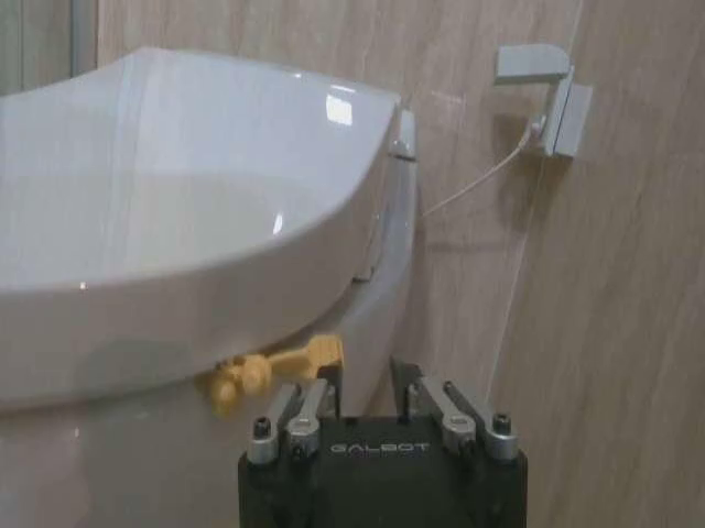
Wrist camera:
Seen from the camera, point (668, 221) lies at a depth of 38 centimetres.
Of point (453, 311) and point (596, 429), the camera is farther from point (453, 311).
Relative to the camera, point (596, 167) sits at a depth of 56 centimetres.
As the crow flies, point (630, 373) to point (605, 155) is 27 centimetres.
In the depth comparison of point (605, 155) and point (630, 373), the closer one is point (630, 373).
Point (671, 267) sits 37 centimetres from the camera.
